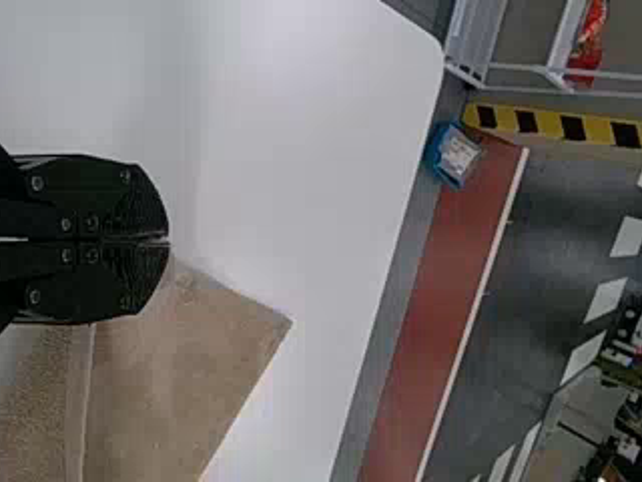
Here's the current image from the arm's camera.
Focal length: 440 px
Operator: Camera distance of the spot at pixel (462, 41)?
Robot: 183.9 centimetres.
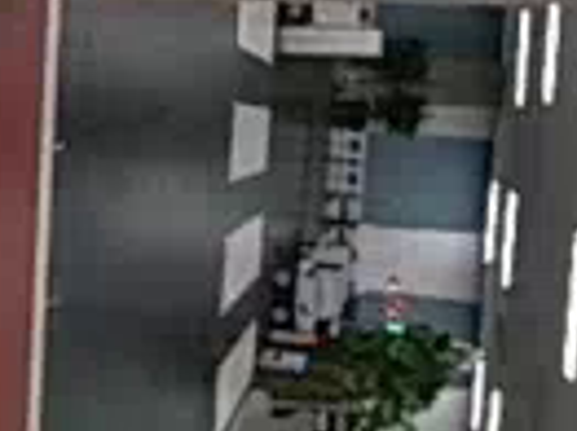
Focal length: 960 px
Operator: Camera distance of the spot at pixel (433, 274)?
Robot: 1404.9 centimetres.
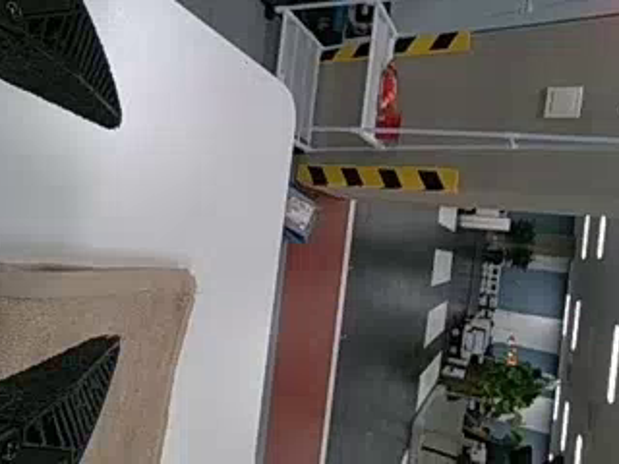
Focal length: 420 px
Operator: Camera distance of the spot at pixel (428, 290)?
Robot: 618.0 centimetres.
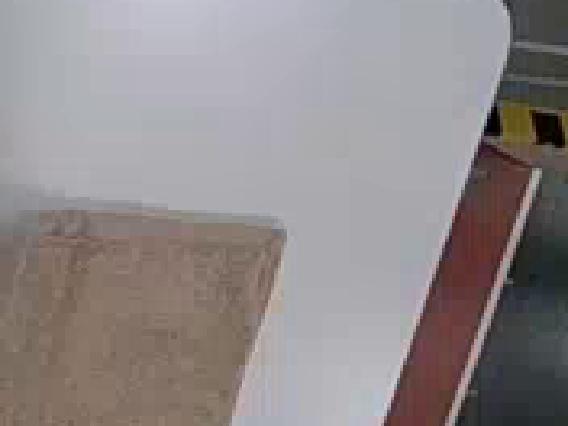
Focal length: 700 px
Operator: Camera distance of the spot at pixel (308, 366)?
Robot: 52.4 centimetres.
